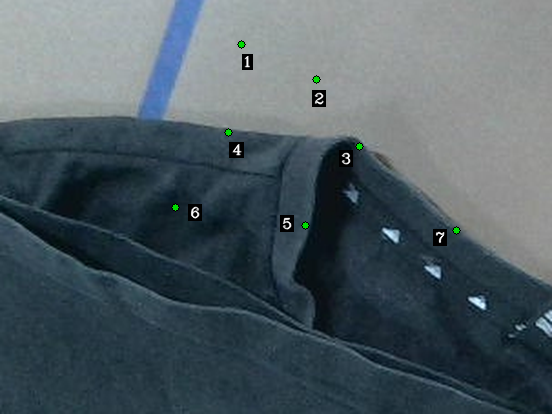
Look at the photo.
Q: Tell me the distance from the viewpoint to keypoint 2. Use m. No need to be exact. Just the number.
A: 0.32
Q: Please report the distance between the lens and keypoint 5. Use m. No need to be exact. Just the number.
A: 0.31
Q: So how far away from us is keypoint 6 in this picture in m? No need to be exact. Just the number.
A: 0.33
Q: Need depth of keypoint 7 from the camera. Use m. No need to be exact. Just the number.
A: 0.29
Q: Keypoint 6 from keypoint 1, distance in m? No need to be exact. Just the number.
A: 0.07
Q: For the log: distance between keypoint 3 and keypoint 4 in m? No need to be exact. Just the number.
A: 0.05
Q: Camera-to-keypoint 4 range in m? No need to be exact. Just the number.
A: 0.32
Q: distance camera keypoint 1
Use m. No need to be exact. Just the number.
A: 0.33
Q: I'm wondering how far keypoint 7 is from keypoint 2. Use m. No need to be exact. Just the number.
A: 0.08
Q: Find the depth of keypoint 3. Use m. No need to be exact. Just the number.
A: 0.30
